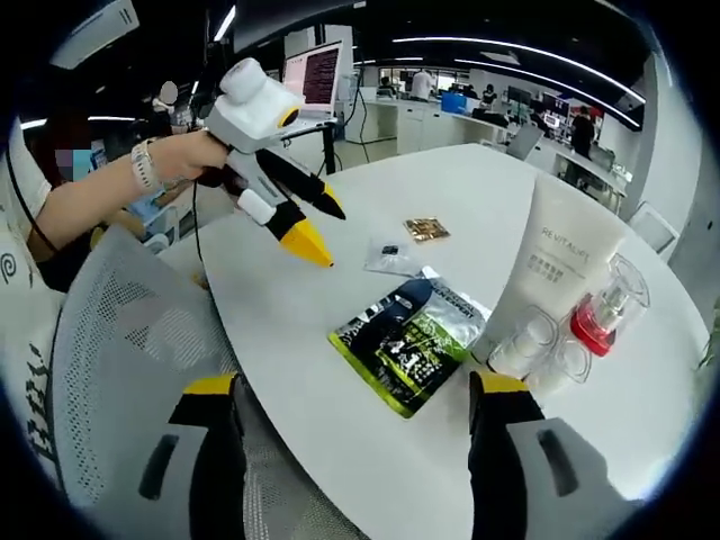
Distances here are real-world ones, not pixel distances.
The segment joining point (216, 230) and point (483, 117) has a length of 105 inches.
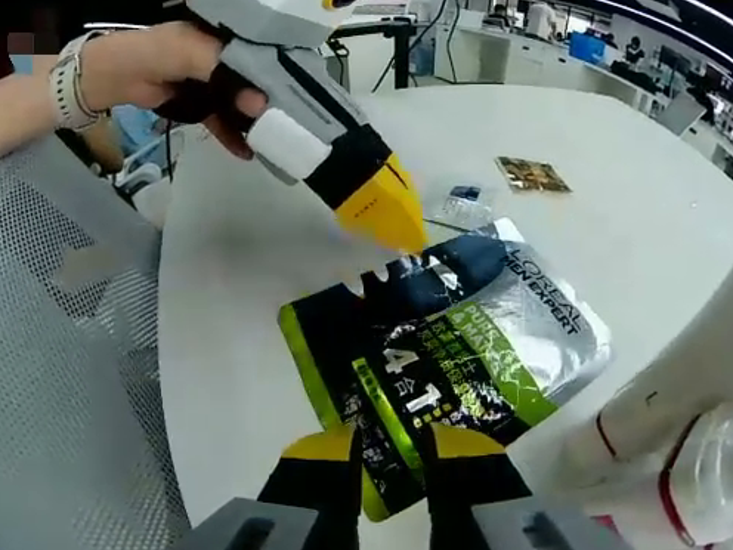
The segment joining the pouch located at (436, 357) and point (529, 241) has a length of 4 inches.
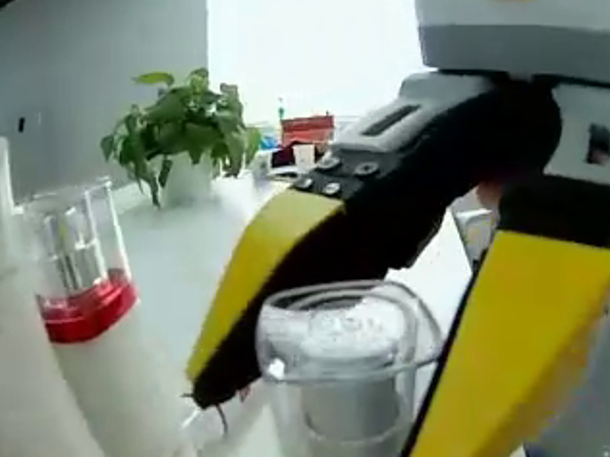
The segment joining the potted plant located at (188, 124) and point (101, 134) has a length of 85 inches.
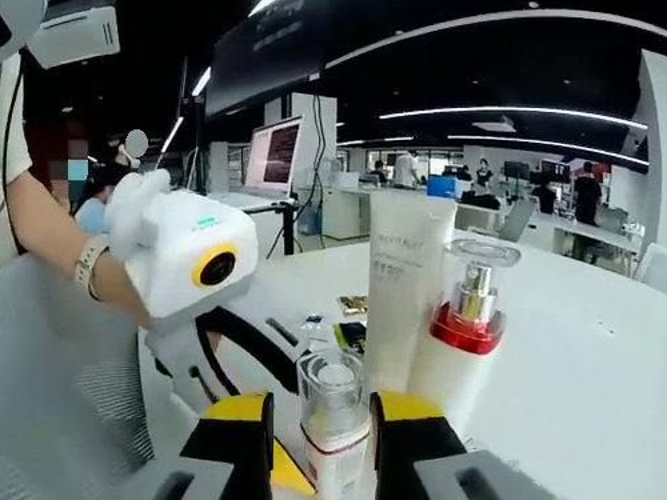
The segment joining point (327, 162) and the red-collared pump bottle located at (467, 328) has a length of 171 inches.
